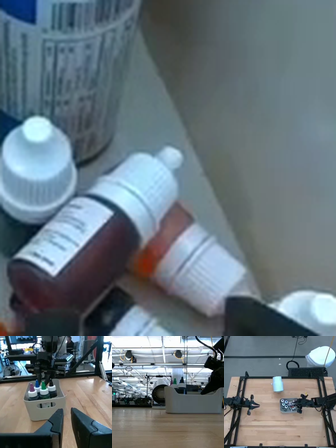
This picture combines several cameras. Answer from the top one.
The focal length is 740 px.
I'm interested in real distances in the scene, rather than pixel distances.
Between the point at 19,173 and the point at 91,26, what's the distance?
3.2 cm.
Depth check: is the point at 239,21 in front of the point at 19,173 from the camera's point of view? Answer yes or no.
No.
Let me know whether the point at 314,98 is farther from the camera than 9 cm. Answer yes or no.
Yes.
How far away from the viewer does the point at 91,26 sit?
14.5 cm.
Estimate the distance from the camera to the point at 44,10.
14.1 cm.
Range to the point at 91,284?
14.3 cm.
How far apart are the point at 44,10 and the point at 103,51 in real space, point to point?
1.8 cm.
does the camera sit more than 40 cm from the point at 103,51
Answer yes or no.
No.
